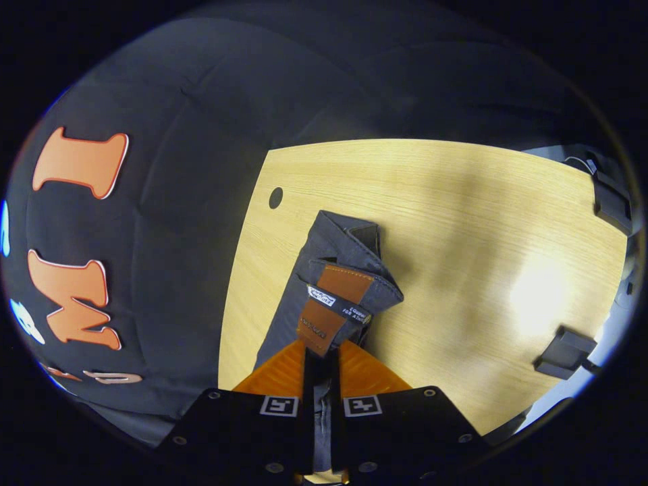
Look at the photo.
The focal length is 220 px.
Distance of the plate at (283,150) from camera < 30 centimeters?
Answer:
not in the image
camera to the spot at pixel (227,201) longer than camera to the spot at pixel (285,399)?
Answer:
yes
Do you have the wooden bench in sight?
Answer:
yes
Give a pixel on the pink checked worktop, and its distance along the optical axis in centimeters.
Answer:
no pink checked worktop in view
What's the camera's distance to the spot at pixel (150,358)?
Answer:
around 45.4 centimeters
